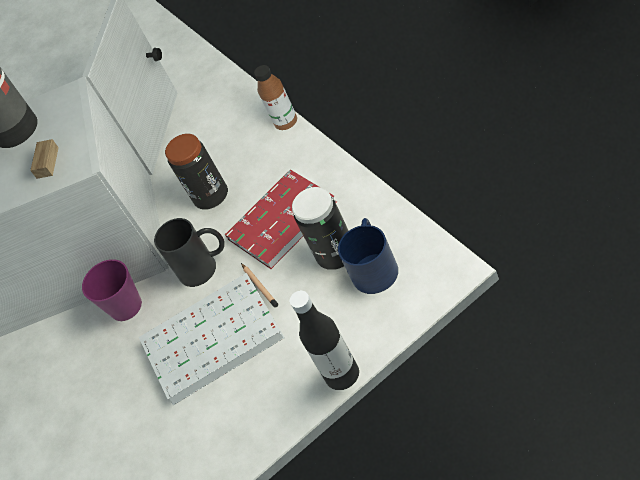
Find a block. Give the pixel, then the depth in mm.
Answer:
[44, 159], 1922 mm

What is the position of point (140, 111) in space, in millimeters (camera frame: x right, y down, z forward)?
(-356, -255, 2242)

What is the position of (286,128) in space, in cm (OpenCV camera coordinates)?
(-6.6, -22.1, 224.3)

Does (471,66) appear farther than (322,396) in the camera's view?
Yes

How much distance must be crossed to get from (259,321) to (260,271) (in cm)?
12.7

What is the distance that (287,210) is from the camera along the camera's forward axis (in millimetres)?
2093

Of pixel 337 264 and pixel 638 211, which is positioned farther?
pixel 638 211

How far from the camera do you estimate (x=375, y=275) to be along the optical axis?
75.07 inches

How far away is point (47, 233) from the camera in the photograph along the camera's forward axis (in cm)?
197.4

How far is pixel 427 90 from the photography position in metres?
3.515

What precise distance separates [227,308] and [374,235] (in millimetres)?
292

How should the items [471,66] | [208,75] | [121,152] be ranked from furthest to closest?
[471,66] → [208,75] → [121,152]

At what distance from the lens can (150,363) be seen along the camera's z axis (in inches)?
78.85

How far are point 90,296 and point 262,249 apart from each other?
32.2 centimetres

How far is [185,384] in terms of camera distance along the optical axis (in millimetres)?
1924

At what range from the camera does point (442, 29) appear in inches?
143.89

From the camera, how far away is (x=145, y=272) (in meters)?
2.110

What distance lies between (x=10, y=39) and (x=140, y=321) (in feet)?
3.223
